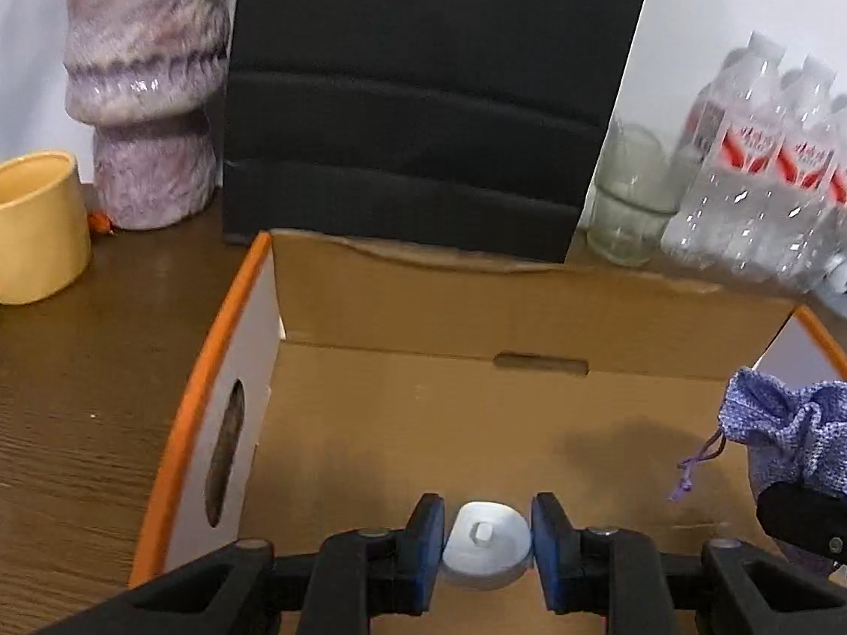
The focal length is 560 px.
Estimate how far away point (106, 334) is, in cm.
28.5
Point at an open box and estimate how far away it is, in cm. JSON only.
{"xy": [373, 289], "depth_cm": 29.4}
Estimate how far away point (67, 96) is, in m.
0.29
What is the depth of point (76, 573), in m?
0.18
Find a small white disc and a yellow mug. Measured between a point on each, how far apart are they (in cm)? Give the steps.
Small white disc: at (487, 540), depth ≈ 12.9 cm
Yellow mug: at (22, 226), depth ≈ 25.4 cm
Gap across the image ≈ 32.4 cm
Depth gap = 25.4 - 12.9 = 12.5 cm
Straight-line distance = √(gap across the image² + depth gap²) = √(32.4² + 12.5²) = 34.7 cm
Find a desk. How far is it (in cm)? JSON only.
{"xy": [43, 468], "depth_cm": 20.9}
